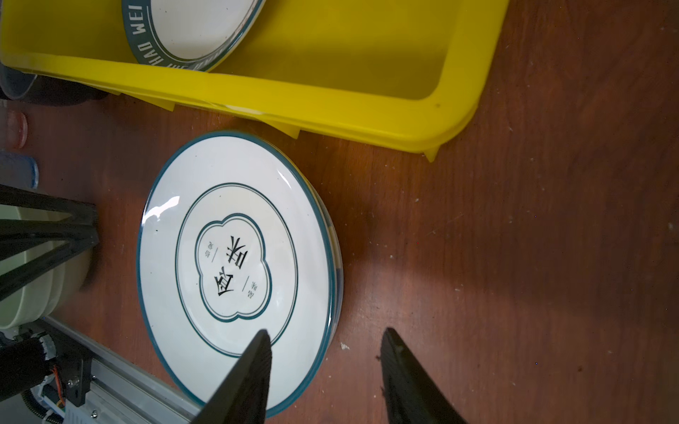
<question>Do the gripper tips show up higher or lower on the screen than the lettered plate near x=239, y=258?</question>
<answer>lower</answer>
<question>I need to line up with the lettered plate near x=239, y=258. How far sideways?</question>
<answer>left 6.9 centimetres</answer>
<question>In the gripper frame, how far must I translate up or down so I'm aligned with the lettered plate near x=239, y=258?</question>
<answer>down 3.6 centimetres</answer>
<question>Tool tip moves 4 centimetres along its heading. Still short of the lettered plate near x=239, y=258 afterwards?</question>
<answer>yes</answer>
